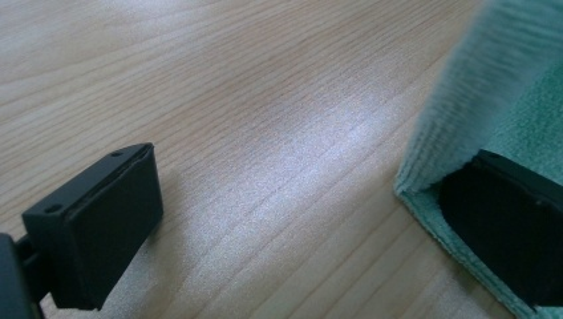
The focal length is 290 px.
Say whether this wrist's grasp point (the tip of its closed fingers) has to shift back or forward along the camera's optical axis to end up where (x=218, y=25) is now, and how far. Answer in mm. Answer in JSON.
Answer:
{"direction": "forward", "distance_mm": 20}

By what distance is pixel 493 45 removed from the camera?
0.055m

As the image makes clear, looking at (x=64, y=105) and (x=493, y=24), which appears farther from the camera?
(x=64, y=105)

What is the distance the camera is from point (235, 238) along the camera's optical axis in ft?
0.303

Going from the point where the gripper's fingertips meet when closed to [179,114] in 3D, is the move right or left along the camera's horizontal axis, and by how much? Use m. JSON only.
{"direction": "left", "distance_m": 0.043}

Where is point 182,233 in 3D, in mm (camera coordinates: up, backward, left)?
(-24, -93, 32)

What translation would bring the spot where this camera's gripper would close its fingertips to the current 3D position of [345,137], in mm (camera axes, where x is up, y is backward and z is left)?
(4, 0, -19)

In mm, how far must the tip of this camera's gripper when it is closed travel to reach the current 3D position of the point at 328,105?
22

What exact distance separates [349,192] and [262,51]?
0.070 meters

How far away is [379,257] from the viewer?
91 mm

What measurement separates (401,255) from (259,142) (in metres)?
0.061

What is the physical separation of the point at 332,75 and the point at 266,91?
2.8 cm

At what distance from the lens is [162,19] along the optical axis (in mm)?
128

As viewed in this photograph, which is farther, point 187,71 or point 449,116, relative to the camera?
point 187,71

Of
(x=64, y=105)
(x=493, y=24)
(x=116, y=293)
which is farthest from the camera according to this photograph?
(x=64, y=105)

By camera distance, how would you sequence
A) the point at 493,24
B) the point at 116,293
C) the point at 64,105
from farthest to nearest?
the point at 64,105 > the point at 116,293 > the point at 493,24

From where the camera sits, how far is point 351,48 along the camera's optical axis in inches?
4.91

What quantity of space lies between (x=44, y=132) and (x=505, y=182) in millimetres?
145

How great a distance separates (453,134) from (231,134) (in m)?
0.071

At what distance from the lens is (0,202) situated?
9.5cm

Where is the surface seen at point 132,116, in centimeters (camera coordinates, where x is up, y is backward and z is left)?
(1.6, -10.9, 5.7)

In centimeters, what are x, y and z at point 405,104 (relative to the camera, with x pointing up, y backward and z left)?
(2.2, -11.4, -4.9)

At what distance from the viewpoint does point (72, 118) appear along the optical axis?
0.108 m

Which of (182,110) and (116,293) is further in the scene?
(182,110)

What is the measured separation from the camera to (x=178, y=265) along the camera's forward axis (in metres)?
0.089

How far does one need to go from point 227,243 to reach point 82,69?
0.306 ft

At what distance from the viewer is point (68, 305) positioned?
0.059 metres
